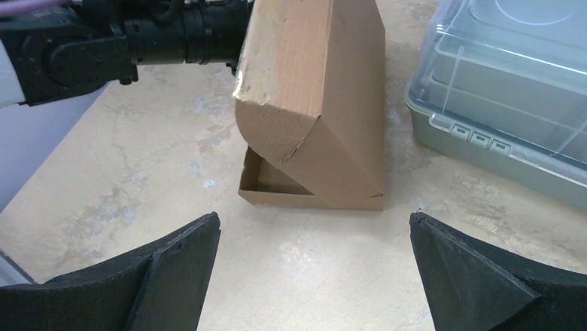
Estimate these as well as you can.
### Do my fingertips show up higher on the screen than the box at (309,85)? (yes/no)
no

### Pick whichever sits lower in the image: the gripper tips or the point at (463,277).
the point at (463,277)

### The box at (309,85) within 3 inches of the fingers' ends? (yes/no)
no

